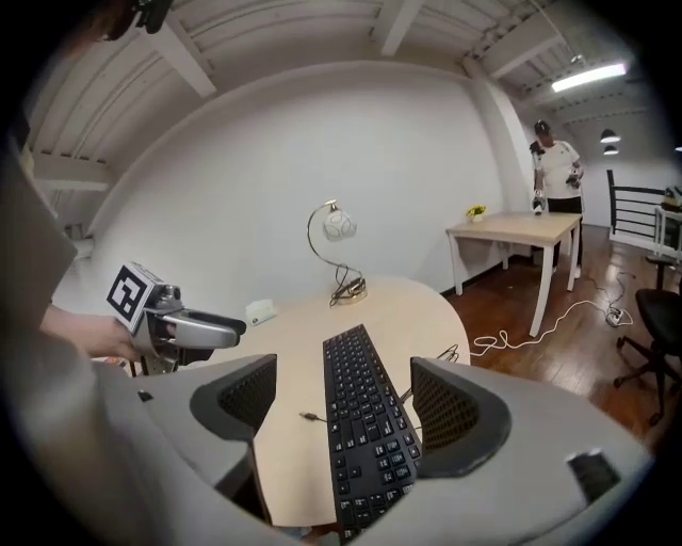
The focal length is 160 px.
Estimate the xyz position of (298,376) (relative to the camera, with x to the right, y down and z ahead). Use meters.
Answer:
(-0.105, 0.255, 0.348)

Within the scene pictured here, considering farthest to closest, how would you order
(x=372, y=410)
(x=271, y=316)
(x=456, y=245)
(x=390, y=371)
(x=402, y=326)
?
1. (x=456, y=245)
2. (x=271, y=316)
3. (x=402, y=326)
4. (x=390, y=371)
5. (x=372, y=410)

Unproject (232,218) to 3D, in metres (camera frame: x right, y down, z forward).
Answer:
(-0.886, -0.449, 1.126)

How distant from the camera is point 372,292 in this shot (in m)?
0.668

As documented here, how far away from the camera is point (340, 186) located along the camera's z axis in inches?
48.04

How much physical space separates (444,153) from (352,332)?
195.6 cm

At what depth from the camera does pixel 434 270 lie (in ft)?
5.162

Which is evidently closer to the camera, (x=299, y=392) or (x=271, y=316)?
(x=299, y=392)

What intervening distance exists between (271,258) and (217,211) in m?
0.610

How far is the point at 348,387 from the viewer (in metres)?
0.261

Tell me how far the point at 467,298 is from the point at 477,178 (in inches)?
56.57

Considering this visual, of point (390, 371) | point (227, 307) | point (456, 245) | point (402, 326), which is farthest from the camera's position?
point (456, 245)

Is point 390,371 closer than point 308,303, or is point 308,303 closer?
point 390,371

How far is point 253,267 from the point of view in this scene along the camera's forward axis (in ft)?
4.106

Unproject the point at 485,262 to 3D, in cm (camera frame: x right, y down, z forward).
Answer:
(188.3, -13.6, 169.5)

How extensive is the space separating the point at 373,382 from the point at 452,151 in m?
2.143

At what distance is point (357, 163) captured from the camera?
3.917 feet

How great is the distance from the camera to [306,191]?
1.187 meters

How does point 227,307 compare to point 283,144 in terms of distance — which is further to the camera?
point 227,307

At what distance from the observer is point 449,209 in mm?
1431

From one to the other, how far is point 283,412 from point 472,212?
2.037 metres

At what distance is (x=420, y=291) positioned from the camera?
0.539 m

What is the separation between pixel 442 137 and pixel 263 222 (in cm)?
198.3
